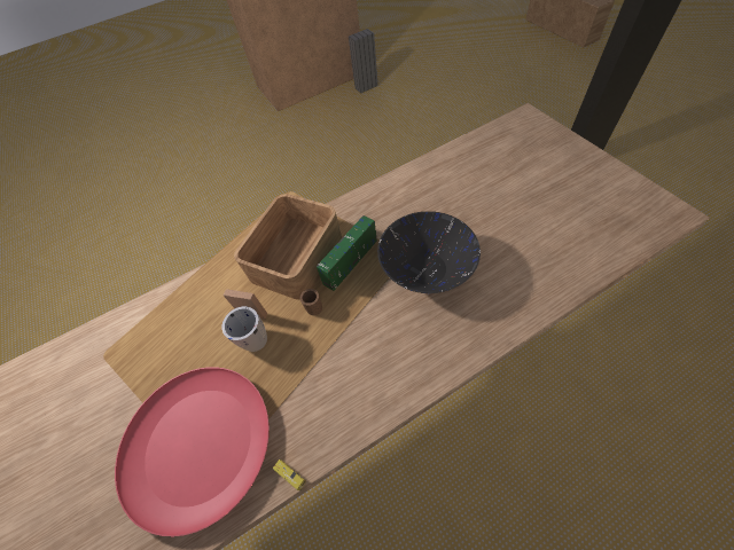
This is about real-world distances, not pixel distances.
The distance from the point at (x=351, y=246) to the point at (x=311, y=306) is 0.144 m.
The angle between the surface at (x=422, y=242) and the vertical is 44 degrees.
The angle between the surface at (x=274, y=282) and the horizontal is 90 degrees.
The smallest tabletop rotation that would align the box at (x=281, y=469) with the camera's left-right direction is 35 degrees.
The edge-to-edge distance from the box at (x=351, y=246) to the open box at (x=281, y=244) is 0.017 m.
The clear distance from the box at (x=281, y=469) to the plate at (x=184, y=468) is 0.018 m.
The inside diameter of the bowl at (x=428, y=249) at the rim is 0.192 m.
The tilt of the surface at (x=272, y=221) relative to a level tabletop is 90 degrees.
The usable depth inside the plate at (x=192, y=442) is 0.020 m.
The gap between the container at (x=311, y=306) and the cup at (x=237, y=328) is 0.081 m.
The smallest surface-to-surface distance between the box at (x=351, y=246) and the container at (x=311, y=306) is 0.034 m.
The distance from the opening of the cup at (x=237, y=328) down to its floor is 0.076 m.
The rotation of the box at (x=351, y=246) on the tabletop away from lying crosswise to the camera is 54 degrees.
